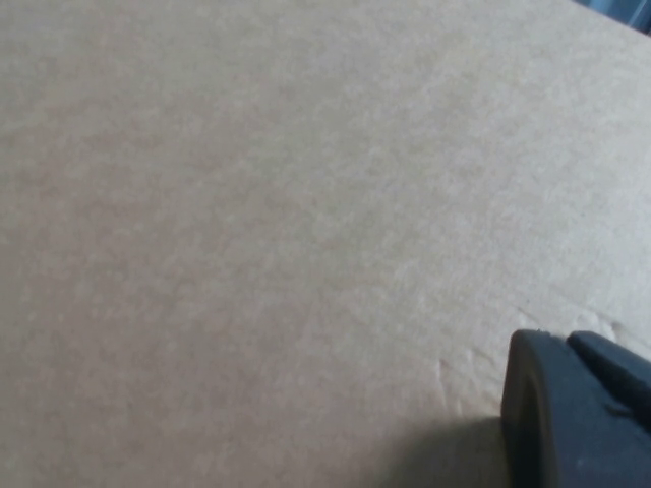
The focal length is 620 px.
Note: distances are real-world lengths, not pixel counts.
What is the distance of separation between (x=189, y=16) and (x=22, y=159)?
0.222ft

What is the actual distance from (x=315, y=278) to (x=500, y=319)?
3.3 cm

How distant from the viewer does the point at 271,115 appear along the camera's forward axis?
13.9 cm

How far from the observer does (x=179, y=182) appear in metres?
0.119

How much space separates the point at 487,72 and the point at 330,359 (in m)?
0.106

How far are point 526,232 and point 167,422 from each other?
0.259 ft

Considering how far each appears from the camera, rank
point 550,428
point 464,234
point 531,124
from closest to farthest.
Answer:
point 550,428, point 464,234, point 531,124

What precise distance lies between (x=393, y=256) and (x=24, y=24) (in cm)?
10.8

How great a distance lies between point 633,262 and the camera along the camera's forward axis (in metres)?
0.125

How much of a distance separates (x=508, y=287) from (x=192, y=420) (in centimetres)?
6.1

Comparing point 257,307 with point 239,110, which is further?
point 239,110

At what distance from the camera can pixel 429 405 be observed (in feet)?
0.306

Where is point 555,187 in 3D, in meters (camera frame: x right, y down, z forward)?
(0.051, -0.014, 0.138)

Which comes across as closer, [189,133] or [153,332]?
[153,332]

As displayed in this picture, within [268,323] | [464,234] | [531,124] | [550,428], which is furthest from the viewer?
[531,124]

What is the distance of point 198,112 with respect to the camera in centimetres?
13.6

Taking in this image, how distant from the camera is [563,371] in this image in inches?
3.49

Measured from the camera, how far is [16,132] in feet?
0.402

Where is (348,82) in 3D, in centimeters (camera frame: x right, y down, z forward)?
(0.5, -4.1, 15.4)

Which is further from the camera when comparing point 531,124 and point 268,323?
point 531,124

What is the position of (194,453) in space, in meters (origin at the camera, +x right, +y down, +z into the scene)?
(-0.018, 0.027, 0.082)

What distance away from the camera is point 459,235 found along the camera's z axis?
12.2 centimetres

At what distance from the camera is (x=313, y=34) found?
16.8cm
